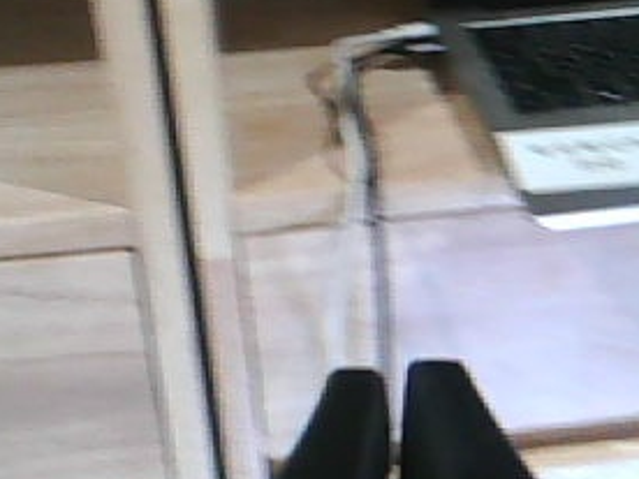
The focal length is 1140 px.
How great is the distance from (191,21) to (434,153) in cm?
13.4

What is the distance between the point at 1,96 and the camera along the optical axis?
0.614 m

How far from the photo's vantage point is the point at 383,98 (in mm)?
584

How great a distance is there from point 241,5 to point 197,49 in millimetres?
255

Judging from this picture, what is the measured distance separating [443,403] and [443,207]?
16.25 inches

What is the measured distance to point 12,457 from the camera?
563 millimetres

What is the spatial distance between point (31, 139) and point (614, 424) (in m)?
0.326

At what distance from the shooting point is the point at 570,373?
0.571m

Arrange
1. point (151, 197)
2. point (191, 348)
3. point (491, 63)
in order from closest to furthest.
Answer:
1. point (151, 197)
2. point (191, 348)
3. point (491, 63)

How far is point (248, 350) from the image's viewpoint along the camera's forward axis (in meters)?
0.548

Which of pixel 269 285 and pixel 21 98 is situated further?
pixel 21 98

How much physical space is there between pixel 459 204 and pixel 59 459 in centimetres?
22.6

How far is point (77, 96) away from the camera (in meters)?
0.609

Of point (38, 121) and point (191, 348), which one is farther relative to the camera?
point (38, 121)

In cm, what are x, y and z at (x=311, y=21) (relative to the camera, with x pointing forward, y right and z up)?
(68.3, -0.5, 13.0)

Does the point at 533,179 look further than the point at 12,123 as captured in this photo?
No

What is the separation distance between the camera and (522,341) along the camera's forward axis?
1.827 feet

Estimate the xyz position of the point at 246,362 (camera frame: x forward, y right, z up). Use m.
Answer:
(0.550, -0.034, -0.058)

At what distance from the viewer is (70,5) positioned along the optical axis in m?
0.751

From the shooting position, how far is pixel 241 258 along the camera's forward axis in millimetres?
523

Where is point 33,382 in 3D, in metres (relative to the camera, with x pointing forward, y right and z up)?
(0.542, -0.130, -0.065)

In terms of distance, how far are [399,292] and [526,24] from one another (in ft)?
0.608

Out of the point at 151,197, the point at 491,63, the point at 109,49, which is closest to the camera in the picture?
the point at 109,49
